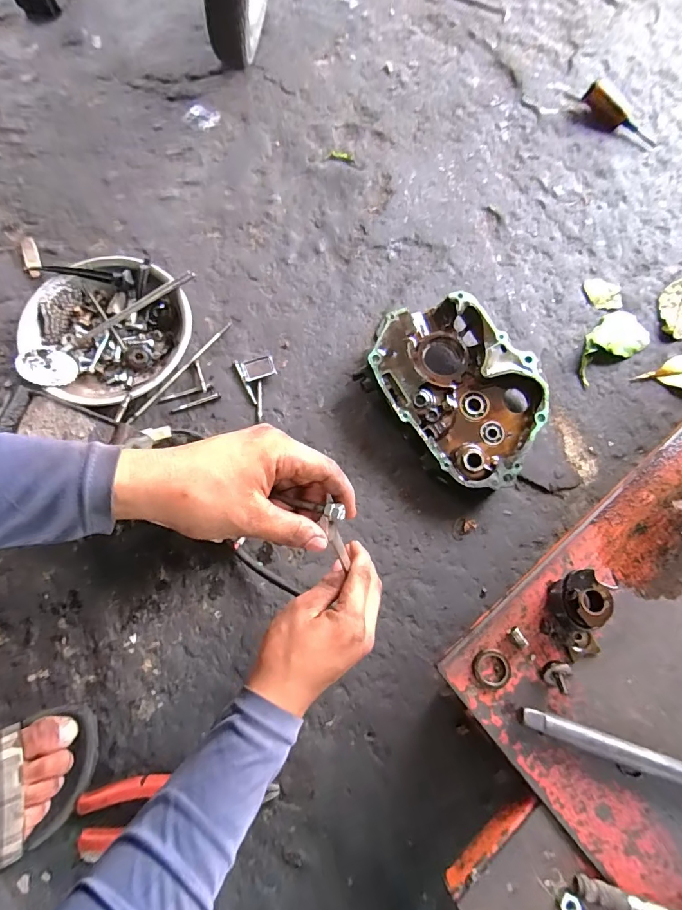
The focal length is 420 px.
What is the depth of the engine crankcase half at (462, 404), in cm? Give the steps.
Opposite edges: (382, 319), (523, 460)
Real size across the line of sight ≈ 25.4 cm
Size in pixels = √((523 - 382)² + (460 - 319)²) = 199 px
Depth = focal length × real size / size in pixels = 420 × 25.4 / 199 = 53.6 cm
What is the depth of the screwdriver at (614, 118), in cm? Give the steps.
Opposite edges: (595, 80), (650, 147)
Real size across the line of sight ≈ 14.8 cm
Size in pixels = √((650 - 595)² + (147 - 80)²) = 87 px
Depth = focal length × real size / size in pixels = 420 × 14.8 / 87 = 71.4 cm
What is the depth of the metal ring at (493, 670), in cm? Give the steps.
Opposite edges: (491, 649), (491, 690)
Real size across the line of sight ≈ 3.1 cm
Size in pixels = 690 - 649 = 41 px
Depth = focal length × real size / size in pixels = 420 × 3.1 / 41 = 31.8 cm
